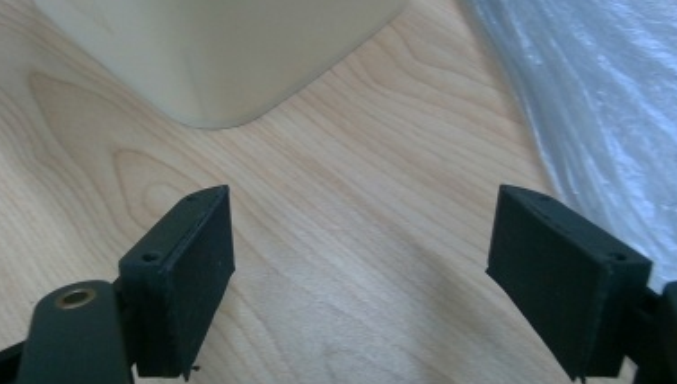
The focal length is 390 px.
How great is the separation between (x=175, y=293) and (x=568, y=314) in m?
0.070

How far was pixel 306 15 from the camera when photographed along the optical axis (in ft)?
0.432

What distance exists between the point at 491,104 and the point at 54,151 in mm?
166

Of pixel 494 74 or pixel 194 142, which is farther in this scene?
pixel 494 74

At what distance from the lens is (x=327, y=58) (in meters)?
0.158

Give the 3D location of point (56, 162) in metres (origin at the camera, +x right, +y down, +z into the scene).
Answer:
(-0.096, -0.010, 0.130)

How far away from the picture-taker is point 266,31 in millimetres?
122

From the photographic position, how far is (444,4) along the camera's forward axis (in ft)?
0.644

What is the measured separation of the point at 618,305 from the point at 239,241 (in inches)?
3.75

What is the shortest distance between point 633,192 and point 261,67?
0.137 metres

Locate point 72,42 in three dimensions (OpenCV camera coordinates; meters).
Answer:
(-0.113, -0.064, 0.160)

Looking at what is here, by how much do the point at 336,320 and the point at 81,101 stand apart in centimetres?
12.5

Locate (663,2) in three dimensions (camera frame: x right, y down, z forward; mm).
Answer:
(156, -91, 188)

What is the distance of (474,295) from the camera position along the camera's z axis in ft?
0.391

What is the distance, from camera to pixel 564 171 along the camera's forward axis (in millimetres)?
145

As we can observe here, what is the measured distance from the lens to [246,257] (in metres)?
0.119

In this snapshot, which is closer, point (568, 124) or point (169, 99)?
point (169, 99)

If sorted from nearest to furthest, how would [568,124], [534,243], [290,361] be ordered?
[534,243] < [290,361] < [568,124]

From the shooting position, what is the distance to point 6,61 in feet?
0.497

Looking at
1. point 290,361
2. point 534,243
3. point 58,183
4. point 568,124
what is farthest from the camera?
point 568,124

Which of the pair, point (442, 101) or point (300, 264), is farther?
point (442, 101)

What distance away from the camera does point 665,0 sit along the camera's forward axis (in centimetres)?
18.9

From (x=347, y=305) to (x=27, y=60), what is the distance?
16.0 centimetres
